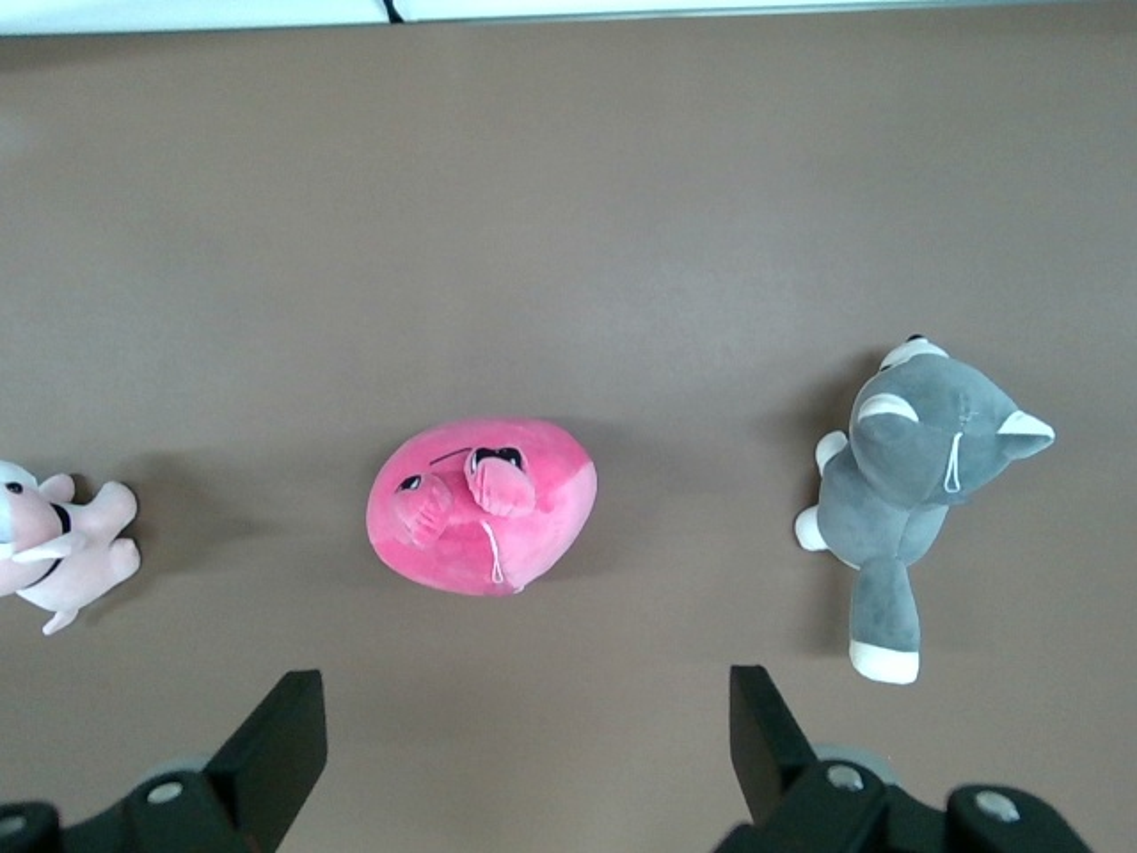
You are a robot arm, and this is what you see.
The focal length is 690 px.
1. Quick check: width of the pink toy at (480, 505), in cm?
17.5 cm
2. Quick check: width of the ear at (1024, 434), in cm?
3.2 cm
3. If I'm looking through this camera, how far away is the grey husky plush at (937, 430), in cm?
48.6 cm
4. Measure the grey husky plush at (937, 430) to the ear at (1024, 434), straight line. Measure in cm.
6.0 cm
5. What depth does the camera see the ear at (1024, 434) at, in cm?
48.0 cm
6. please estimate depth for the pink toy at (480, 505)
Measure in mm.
477 mm
